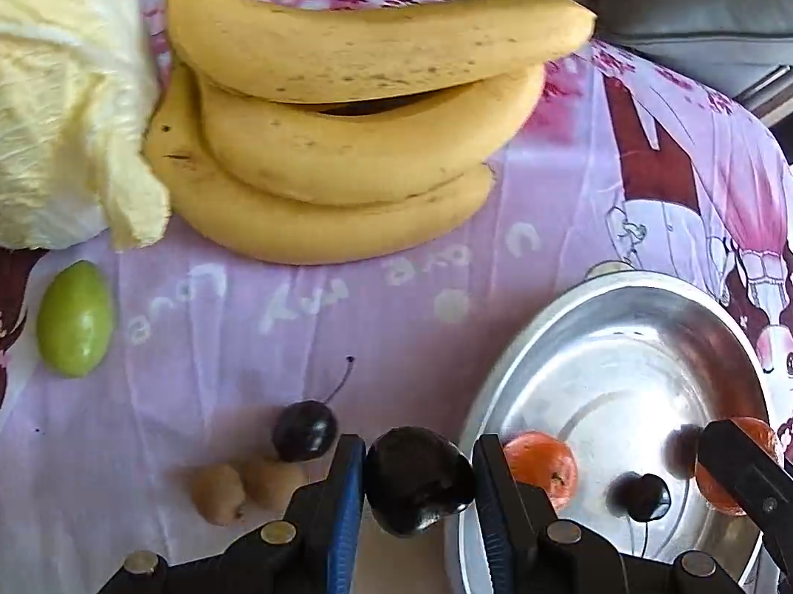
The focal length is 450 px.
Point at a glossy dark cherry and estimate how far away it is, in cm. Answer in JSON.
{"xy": [419, 479], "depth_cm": 10.5}
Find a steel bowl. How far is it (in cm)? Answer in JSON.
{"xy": [602, 313], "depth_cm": 22.2}
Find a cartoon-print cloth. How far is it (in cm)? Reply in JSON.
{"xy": [269, 305], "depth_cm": 20.1}
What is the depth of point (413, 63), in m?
0.142
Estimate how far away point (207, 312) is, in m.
0.193
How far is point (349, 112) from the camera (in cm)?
17.3
